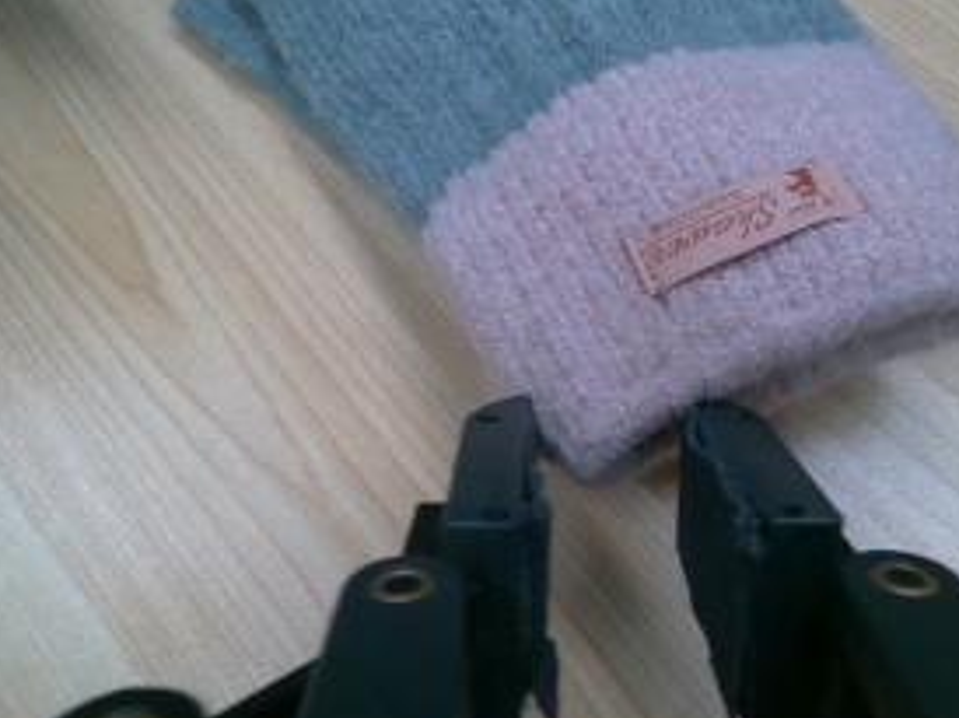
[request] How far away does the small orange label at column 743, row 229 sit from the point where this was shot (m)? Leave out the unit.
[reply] 0.109
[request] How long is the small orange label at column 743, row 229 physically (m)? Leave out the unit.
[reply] 0.032
